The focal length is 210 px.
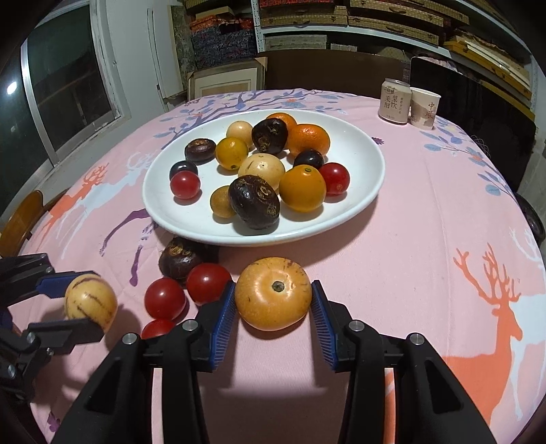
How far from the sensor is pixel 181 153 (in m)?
0.245

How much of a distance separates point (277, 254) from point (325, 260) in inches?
1.42

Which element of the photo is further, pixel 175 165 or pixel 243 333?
pixel 175 165

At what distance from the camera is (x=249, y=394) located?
9.5 cm

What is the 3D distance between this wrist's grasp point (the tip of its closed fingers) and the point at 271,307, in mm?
29

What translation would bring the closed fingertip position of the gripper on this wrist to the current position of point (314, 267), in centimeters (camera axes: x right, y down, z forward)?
(2.8, -1.2, 2.0)

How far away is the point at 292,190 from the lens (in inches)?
6.08

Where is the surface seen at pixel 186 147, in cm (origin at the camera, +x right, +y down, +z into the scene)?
(-11.4, -11.1, 23.8)

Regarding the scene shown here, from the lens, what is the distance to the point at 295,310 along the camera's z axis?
0.103 metres

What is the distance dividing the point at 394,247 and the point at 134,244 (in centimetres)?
24.1

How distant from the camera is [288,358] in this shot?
4.27 inches

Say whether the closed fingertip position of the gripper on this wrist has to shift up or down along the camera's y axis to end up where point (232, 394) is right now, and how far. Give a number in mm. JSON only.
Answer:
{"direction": "down", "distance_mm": 58}

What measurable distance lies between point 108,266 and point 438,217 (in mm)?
339

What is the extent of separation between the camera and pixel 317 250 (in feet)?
0.517

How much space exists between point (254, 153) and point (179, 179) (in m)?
0.107

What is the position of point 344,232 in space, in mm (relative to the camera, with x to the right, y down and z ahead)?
(57, -1, 166)

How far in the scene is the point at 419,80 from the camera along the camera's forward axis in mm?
668

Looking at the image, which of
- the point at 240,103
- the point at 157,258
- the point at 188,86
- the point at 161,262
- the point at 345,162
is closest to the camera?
the point at 161,262

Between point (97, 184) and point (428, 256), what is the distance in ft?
1.591

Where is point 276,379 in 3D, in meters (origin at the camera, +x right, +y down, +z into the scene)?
(0.001, 0.084, 0.100)

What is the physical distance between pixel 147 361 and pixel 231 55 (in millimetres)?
1694

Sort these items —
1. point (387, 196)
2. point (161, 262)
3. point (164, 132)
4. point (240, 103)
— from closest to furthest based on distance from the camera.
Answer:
point (161, 262)
point (387, 196)
point (164, 132)
point (240, 103)

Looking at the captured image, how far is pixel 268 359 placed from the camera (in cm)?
10.9

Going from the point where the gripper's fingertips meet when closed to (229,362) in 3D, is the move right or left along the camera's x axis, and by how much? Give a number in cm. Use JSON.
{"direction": "left", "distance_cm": 2.9}

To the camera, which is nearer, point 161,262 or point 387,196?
point 161,262

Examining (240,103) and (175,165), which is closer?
(175,165)

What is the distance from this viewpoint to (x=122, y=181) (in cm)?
26.6
